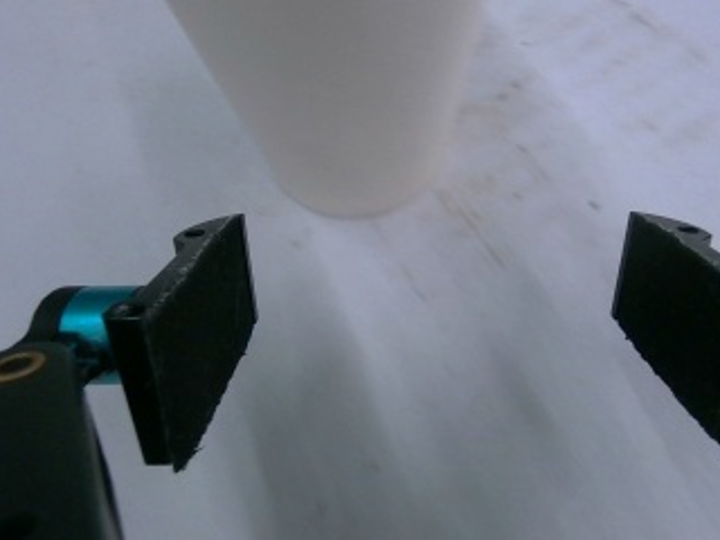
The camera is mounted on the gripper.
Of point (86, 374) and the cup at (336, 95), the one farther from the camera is the cup at (336, 95).
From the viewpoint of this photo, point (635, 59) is 6.1 in away.
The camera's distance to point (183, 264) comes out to 3.3 in.
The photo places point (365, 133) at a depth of 4.3 in.
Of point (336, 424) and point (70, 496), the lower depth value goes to point (70, 496).
